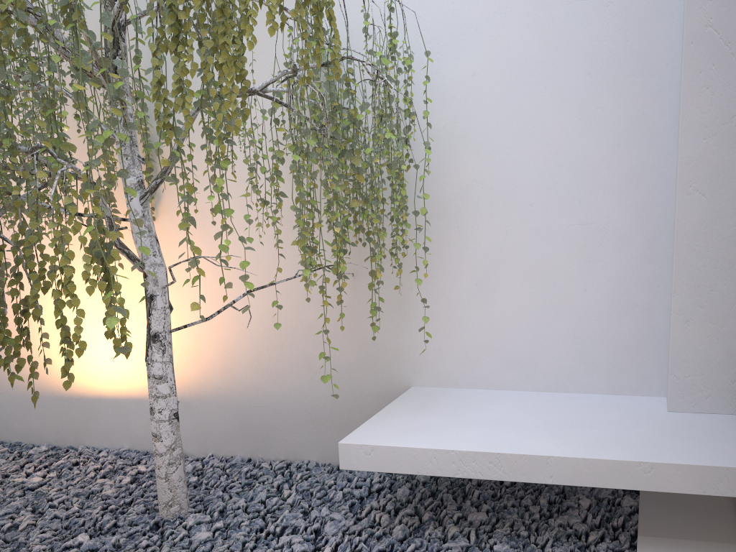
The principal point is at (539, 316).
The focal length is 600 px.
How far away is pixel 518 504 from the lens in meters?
2.56

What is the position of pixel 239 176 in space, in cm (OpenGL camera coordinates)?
(-139, 65, -279)

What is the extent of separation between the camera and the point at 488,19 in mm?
2466

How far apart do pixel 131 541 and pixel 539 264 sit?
190 cm

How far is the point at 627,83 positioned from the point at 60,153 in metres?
1.88

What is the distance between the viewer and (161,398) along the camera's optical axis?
2.40 metres

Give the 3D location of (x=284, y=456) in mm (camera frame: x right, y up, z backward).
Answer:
(-1252, -699, -3019)

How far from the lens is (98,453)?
10.4ft

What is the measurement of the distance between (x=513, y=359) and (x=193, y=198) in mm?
1428

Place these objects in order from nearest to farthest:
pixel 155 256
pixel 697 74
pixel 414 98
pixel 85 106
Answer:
1. pixel 85 106
2. pixel 697 74
3. pixel 155 256
4. pixel 414 98

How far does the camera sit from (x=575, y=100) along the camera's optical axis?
2.46 metres

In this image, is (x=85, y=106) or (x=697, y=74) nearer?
(x=85, y=106)

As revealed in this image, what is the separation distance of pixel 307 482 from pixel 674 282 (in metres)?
1.86

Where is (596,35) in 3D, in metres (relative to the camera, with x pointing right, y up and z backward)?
(0.21, 1.12, -2.40)

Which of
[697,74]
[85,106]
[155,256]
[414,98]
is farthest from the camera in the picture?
[414,98]

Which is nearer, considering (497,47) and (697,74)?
(697,74)

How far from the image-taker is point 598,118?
2457 mm

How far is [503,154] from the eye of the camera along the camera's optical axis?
8.37 ft

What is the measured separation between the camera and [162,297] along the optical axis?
2370 mm

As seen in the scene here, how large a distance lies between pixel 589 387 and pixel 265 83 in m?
1.72

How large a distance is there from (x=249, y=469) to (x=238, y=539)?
2.17 feet

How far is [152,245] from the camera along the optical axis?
2.32 metres
